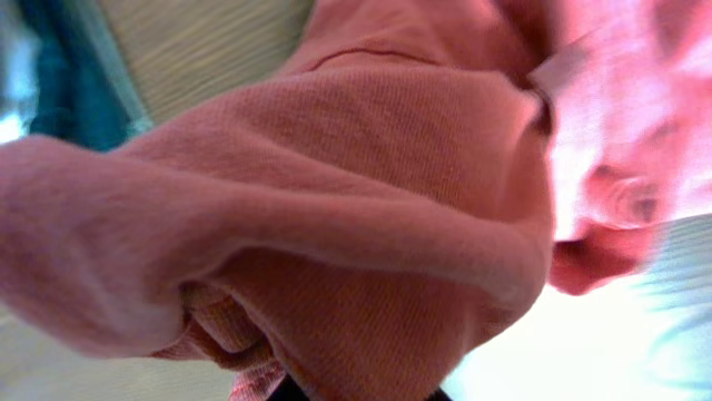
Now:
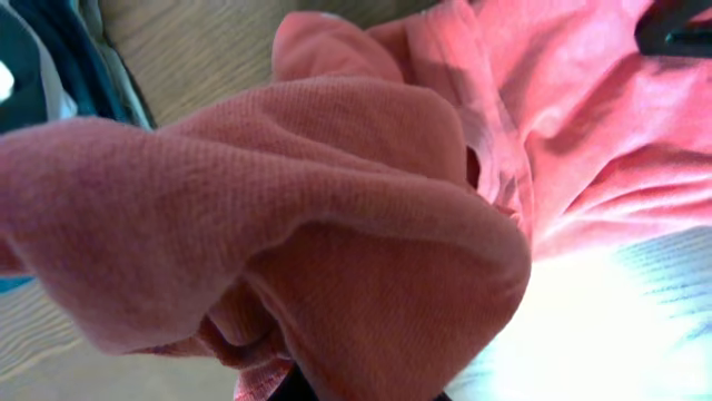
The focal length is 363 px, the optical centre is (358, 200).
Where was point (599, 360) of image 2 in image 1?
[596, 344]
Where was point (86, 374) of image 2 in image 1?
[53, 343]
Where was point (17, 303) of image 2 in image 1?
out of view
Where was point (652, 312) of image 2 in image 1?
[656, 299]
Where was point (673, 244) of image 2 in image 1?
[689, 232]
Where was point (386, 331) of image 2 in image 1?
moved
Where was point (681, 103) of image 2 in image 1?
out of view
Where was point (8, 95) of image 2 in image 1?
out of view
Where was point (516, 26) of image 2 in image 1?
out of view
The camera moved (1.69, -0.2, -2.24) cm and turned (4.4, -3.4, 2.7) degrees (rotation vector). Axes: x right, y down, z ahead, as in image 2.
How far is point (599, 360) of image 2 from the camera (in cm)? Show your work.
Match in image 1: (596, 344)
Lens distortion: small
Corrected for the turn = (596, 344) rotated by (-4.4, 3.4, -2.7) degrees = (645, 372)
Shift in x = 645 - 599 = 46 px
Pixels from centre = 645 - 358 = 287 px
Depth = (focal length × move right - pixels from centre × move ahead) / shift = (363 × 1.69 - 287 × (-2.24)) / 46 = (613.47 - (-642.88)) / 46 = 1256.35 / 46 = 27.3 cm
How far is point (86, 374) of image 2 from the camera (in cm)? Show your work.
Match in image 1: (53, 343)
Lens distortion: small
Corrected for the turn = (53, 343) rotated by (-4.4, 3.4, -2.7) degrees = (86, 382)
Shift in y = 382 - 374 = 8 px, too small to triangulate
Depth ≈ 43.4 cm
